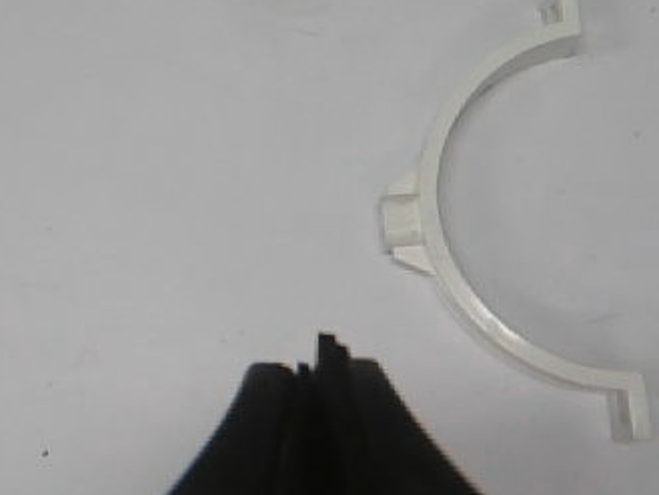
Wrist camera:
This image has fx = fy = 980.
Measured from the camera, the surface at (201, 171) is 0.331 metres away.
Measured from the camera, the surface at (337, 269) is 0.325 metres away.
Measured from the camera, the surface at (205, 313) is 0.321 metres away.
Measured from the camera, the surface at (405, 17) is 0.344 metres away.
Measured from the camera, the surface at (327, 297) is 0.323 metres away.
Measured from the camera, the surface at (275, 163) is 0.332 metres away.
